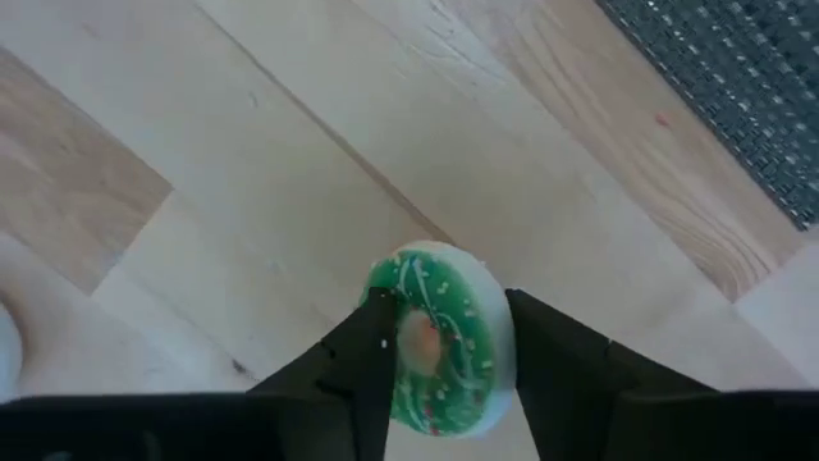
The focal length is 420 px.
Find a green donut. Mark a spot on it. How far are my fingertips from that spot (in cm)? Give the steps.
Where the fingertips would meet: at (451, 304), depth ≈ 10.9 cm
Green donut: at (453, 391), depth ≈ 9.3 cm
Forward = object depth − fingertip depth = 9.3 − 10.9 = -1.6 cm
Right of the fingertips ≈ -0.1 cm
Down from the fingertips ≈ 1.7 cm
Distance = √(forward² + right² + down²) = √((-1.6)² + (-0.1)² + 1.7²) = 2.3 cm
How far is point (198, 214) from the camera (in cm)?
12.1
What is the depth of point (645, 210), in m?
0.12
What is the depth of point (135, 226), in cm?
12.3
